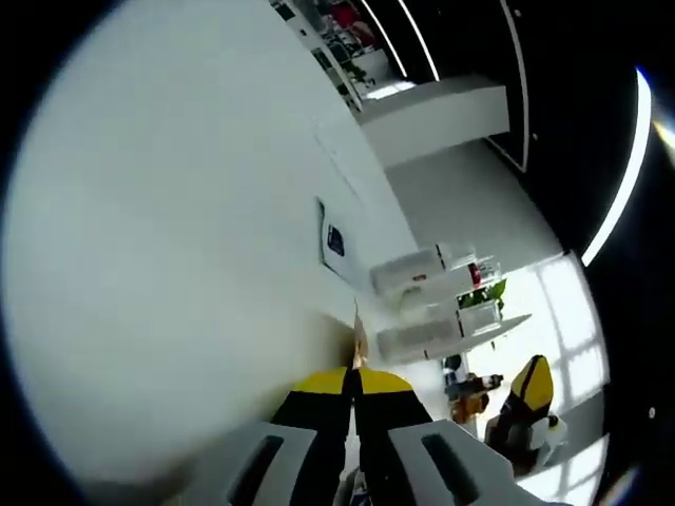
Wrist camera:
> Can you tell if the point at (198,158) is closer to the camera than the point at (330,174)? Yes or no?
Yes
> The point at (480,133): more than 4.2 metres from the lens or not? Yes or no?
No
> which one is more distant the point at (513,312) or the point at (426,166)
The point at (426,166)
> What distance is the point at (454,157) from the camera at?
3.13 metres
> The point at (373,177) is how far from the camera?
0.56 metres
